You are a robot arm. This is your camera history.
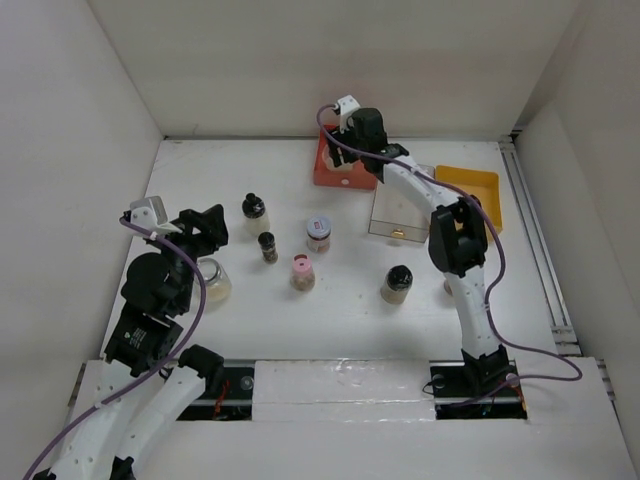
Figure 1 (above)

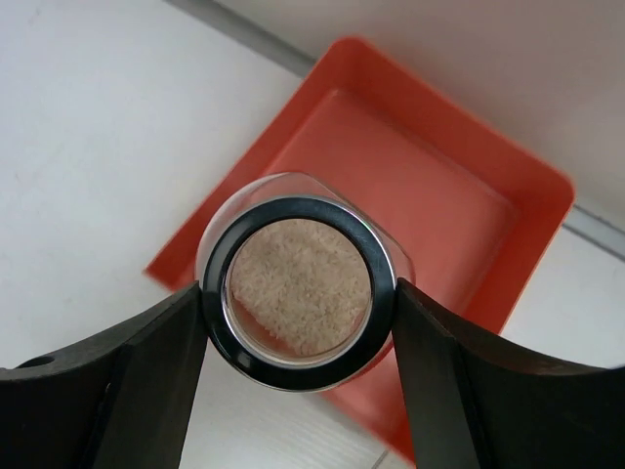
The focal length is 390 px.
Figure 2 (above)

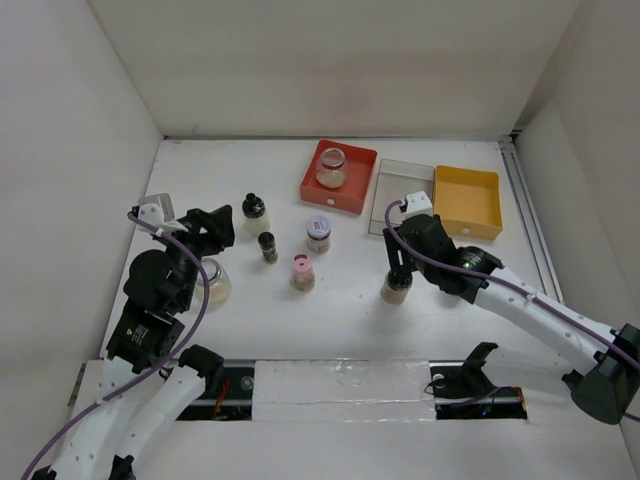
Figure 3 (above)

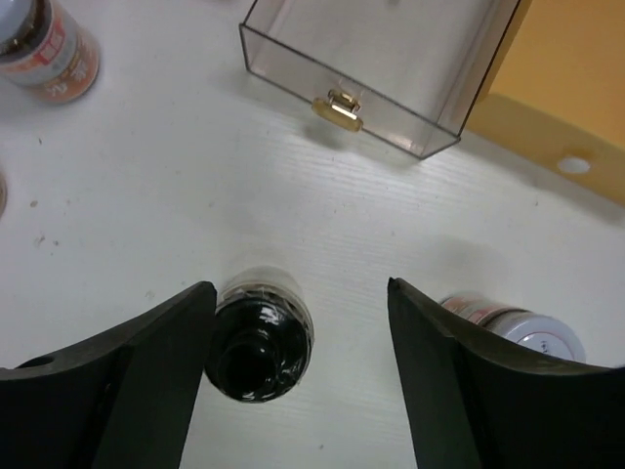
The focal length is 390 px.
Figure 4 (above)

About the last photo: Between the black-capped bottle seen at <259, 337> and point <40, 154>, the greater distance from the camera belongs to point <40, 154>.
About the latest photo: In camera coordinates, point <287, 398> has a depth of 29.9 cm.
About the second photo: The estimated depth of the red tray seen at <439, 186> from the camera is 29.7 cm.
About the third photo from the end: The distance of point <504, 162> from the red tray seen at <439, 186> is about 4.7 cm.
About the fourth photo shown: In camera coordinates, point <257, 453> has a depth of 29.6 cm.
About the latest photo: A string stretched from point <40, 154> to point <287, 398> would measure 26.0 cm.
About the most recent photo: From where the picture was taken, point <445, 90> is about 31.7 cm away.
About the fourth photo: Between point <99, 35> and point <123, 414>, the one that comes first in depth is point <123, 414>.
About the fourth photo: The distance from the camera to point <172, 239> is 29.1 cm.
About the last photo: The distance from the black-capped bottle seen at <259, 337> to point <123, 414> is 9.8 cm.
